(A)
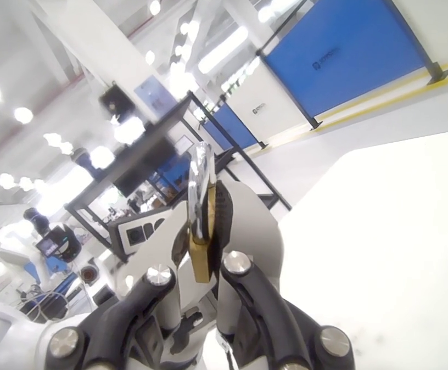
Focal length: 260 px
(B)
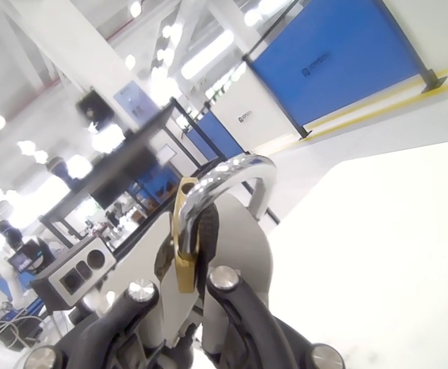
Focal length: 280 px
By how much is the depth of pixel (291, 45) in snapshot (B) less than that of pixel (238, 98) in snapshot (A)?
3.9 feet
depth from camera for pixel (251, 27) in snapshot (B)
17.2 feet
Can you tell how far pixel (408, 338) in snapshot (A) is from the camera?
0.8 feet
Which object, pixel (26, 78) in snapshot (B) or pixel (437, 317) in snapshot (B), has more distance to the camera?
Pixel (26, 78) in snapshot (B)
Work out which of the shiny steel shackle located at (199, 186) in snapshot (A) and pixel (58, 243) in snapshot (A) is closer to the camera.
The shiny steel shackle located at (199, 186) in snapshot (A)
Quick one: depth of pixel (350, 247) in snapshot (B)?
1.5 feet
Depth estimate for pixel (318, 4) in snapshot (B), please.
7.8 feet
